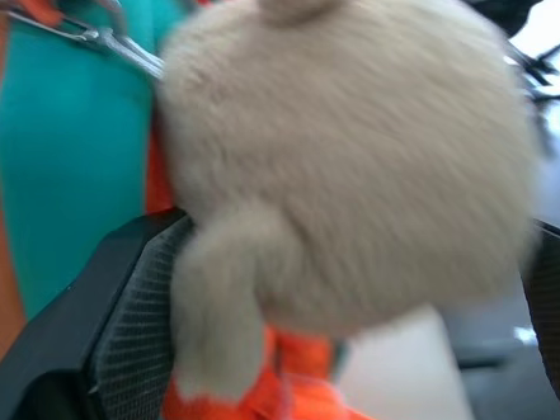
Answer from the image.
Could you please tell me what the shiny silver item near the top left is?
It looks like a metal clasp or clip.
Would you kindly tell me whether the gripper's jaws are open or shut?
They are open.
which one is more distant the point at 84,322 or the tan plush charm at 347,138
I think the tan plush charm at 347,138.
How far away from the viewer does the point at 335,26 sit?
Depth: 8.5 centimeters.
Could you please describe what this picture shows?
A blurry close-up shows a tan, fuzzy plush item in front of the gripper, with teal and bright orange material and a metal clasp behind it.
What's the z-distance of the point at 492,174 from the camera?
Close to 8.0 centimeters.
